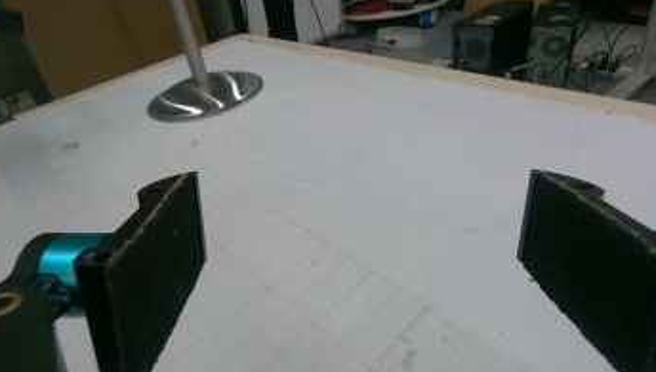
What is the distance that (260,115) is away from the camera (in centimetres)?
45.0

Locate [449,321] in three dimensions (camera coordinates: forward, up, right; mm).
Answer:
(211, -68, 61)

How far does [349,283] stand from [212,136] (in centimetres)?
25.2

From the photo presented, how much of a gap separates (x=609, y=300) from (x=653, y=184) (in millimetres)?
257

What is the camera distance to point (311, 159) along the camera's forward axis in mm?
359

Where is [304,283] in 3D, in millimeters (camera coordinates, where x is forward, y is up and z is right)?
(244, -57, -14)

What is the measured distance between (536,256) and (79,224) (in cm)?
33.8

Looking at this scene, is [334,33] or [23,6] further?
[334,33]

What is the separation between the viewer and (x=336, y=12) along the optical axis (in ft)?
8.56

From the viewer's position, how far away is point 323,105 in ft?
1.47

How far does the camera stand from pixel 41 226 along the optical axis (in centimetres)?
33.3

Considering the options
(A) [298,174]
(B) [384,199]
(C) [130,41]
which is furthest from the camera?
(C) [130,41]

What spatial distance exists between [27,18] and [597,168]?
1.97 m

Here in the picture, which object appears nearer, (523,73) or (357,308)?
(357,308)

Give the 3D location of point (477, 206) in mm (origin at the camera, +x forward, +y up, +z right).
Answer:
(278, -14, 99)

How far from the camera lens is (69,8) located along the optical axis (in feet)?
5.33

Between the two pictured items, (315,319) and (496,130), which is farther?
(496,130)

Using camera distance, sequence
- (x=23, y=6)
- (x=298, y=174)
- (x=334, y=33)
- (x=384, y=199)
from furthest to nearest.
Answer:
1. (x=334, y=33)
2. (x=23, y=6)
3. (x=298, y=174)
4. (x=384, y=199)

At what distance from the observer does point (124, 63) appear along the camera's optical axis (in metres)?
1.84

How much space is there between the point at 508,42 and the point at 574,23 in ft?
0.76

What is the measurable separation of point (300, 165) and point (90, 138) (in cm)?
27.4

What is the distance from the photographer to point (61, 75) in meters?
1.71

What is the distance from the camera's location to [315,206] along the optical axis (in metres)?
0.30
